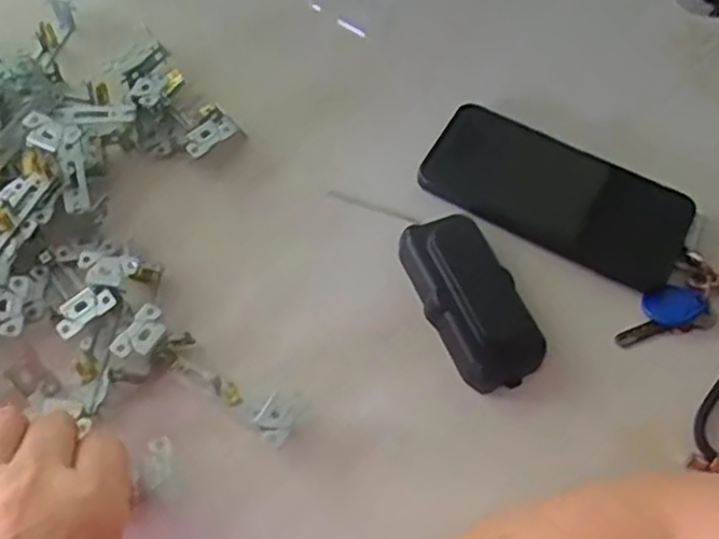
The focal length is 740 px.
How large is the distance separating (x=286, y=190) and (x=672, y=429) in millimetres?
269

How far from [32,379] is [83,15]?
0.28 meters

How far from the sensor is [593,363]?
0.43 m

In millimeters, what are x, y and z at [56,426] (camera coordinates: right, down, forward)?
(-130, 67, 317)

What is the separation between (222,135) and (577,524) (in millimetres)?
303

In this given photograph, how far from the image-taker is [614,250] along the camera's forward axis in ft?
1.59

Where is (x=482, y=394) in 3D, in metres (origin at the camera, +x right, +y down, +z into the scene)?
(0.069, 0.070, 0.417)

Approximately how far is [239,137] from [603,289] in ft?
0.82

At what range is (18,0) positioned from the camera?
533mm

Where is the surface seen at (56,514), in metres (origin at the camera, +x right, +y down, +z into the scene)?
(-0.111, 0.090, 0.272)

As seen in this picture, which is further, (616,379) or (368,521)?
(616,379)

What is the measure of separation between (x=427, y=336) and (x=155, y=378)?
156mm

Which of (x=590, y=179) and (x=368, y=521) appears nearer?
(x=368, y=521)

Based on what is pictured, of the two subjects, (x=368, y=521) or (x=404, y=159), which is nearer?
(x=368, y=521)

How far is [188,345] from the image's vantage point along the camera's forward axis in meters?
0.41

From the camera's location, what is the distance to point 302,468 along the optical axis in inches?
15.47

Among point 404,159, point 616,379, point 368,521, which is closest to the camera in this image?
point 368,521

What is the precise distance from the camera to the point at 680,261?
46.2 centimetres

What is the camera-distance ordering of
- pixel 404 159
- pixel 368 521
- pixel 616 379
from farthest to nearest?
pixel 404 159
pixel 616 379
pixel 368 521

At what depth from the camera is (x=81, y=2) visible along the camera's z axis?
533 millimetres

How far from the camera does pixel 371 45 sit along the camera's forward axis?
467 mm

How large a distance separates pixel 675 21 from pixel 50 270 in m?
0.51

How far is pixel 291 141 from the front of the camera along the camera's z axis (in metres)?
0.48
